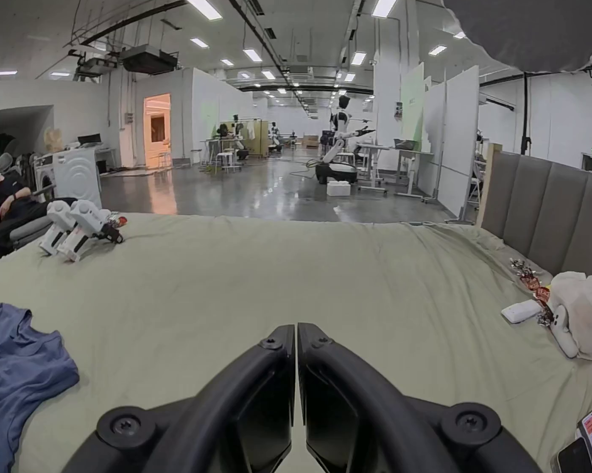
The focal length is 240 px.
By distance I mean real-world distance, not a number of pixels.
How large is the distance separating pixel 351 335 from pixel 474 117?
8.479 ft

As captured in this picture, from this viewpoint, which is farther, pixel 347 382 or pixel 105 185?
pixel 105 185

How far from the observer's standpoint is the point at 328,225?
894mm

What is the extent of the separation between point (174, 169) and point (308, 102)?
417.2 cm

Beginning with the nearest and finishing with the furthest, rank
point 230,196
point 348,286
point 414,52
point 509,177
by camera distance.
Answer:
point 348,286 → point 509,177 → point 230,196 → point 414,52

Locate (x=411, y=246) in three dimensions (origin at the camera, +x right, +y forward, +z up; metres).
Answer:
(0.369, 0.718, -0.035)

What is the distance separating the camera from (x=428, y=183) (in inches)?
127.73

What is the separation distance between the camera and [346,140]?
392.3 centimetres

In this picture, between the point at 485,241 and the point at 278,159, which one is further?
the point at 278,159

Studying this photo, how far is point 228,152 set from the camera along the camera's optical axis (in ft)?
16.588

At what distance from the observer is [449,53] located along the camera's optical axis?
4.723m

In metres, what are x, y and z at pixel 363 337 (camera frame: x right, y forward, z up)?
(0.116, 0.387, -0.178)

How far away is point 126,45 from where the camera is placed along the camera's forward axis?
4.113 metres

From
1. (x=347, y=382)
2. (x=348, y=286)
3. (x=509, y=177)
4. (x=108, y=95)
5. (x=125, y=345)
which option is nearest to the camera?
(x=347, y=382)

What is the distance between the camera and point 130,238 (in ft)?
2.387

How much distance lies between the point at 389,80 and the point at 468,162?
12.778 feet

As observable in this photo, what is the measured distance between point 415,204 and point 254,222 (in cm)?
279.8

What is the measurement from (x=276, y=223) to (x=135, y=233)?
54.2 cm

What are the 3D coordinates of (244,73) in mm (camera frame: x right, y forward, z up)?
(-1613, 6190, 4996)

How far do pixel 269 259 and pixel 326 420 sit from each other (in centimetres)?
57.9

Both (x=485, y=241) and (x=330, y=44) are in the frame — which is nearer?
(x=485, y=241)

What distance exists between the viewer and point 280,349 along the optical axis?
3.28 inches

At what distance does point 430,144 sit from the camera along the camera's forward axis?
9.757ft
